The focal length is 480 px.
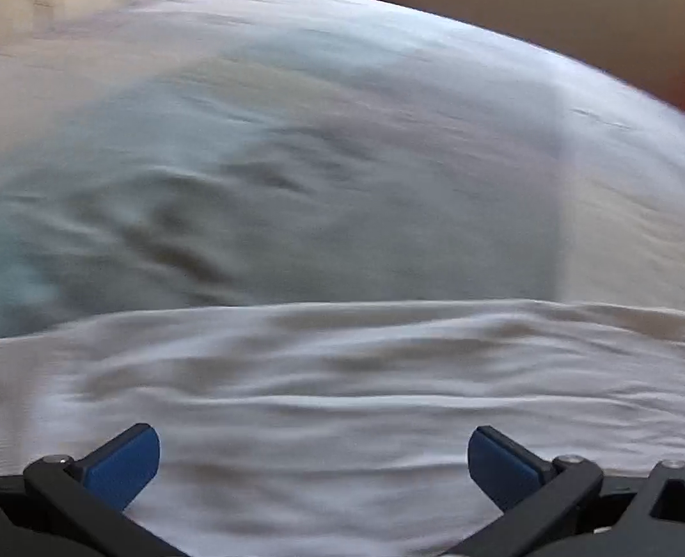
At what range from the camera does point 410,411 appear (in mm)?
188

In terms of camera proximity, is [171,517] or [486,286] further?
[486,286]

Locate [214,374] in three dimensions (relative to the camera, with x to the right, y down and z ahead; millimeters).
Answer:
(-53, 40, 190)

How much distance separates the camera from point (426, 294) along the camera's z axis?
243 mm

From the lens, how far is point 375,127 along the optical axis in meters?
0.397

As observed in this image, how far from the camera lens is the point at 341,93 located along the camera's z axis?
1.488ft

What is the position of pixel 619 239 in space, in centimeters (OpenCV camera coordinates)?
(21.2, -3.4, 32.1)

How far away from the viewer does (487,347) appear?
0.718ft

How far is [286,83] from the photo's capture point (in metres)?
0.460

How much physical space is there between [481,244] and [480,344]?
0.085m

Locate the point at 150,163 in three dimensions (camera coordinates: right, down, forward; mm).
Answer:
(-135, -84, 314)

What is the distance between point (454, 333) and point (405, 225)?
0.090m

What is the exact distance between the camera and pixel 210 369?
19.2 cm

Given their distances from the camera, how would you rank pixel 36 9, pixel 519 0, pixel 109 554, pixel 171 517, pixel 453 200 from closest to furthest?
pixel 109 554, pixel 171 517, pixel 453 200, pixel 36 9, pixel 519 0

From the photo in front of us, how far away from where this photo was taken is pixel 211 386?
18.6 centimetres

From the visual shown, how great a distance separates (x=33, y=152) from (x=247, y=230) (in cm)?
21.7

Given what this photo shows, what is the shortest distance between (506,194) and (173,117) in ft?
0.914

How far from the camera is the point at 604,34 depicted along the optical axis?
6.029ft

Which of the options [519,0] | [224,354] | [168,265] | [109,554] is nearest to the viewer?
[109,554]

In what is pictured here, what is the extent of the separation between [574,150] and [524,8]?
2023mm

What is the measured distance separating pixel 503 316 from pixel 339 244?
9.8cm
